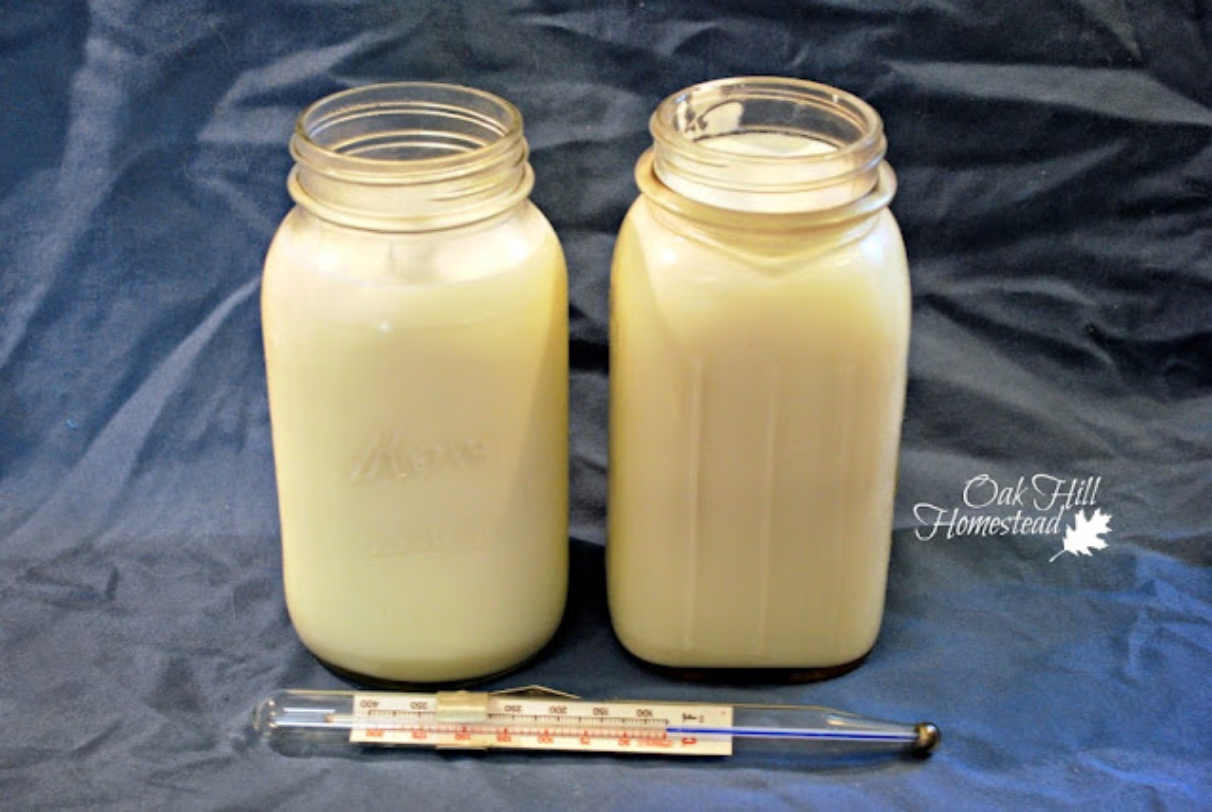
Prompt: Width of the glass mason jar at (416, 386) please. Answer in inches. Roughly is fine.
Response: 3 inches

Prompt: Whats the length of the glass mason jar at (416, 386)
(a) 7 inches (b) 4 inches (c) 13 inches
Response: a

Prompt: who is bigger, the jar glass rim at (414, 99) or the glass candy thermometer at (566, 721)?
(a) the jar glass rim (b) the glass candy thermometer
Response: b

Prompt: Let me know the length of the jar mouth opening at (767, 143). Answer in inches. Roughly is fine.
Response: 3 inches

